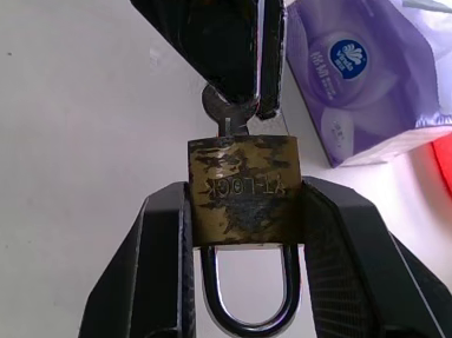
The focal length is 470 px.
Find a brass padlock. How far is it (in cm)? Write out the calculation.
Location: (243, 176)
Endpoints: (192, 192), (300, 189)
Size in the image = sqrt((300 - 192)^2 + (192 - 189)^2) = 108 px
Real size ≈ 2.3 cm
Depth = focal length * real size / size in the image = 470 * 2.3 / 108 = 10.0 cm
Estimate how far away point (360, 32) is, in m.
0.280
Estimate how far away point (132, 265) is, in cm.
7.0
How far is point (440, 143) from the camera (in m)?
0.379
